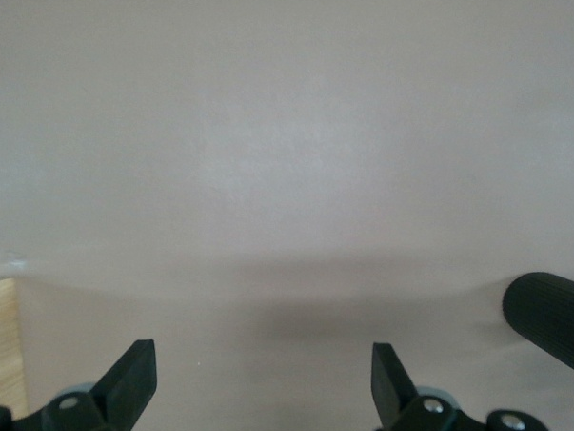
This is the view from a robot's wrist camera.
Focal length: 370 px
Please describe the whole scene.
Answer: The camera looks at a plain, pale greyish surface with a soft shadow on it. Two black gripper fingers with metal screws reach in from the bottom edge. A dark ribbed cylinder comes in from the right, and a bit of light wood-coloured material shows at the lower left.
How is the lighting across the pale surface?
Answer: It is soft and somewhat dim, with a blurry shadow across the lower part of the surface.
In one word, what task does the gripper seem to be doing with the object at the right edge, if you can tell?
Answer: Unclear
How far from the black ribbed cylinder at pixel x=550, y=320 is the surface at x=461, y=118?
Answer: 27.5 cm.
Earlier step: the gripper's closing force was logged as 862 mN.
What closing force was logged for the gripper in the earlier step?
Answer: The logged closing force was 862 mN.
